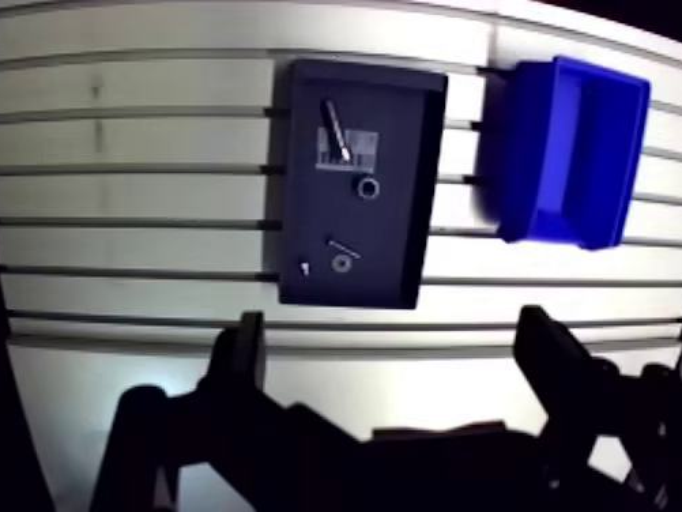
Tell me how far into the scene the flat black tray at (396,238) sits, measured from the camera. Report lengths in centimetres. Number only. 47.1
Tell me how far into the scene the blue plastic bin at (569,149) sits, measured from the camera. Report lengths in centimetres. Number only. 46.6
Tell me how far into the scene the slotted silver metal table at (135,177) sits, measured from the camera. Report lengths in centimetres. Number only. 42.9
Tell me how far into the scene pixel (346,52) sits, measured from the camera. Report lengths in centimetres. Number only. 41.7
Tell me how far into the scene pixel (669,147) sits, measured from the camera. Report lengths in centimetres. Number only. 47.8
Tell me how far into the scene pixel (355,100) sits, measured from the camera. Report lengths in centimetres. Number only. 42.3
